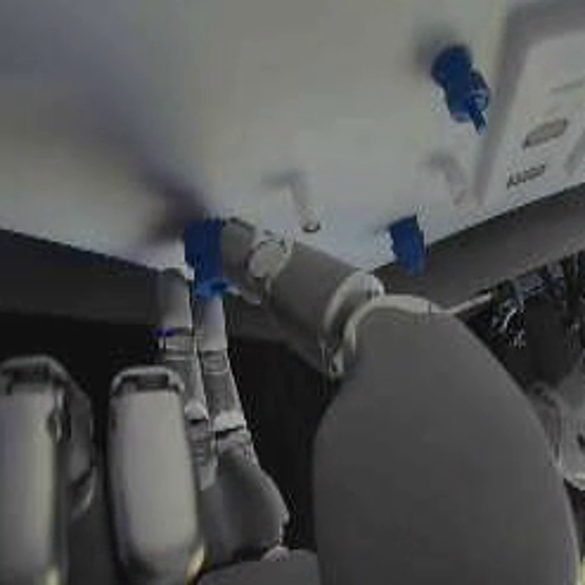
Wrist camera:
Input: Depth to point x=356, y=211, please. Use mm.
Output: 178 mm
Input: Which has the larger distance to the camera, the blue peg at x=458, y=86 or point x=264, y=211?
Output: point x=264, y=211
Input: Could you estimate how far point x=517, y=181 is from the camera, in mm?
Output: 172 mm
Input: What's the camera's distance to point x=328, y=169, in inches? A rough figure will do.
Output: 5 in
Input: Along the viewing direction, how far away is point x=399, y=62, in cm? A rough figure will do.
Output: 9 cm
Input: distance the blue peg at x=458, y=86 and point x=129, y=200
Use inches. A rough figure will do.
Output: 5 in
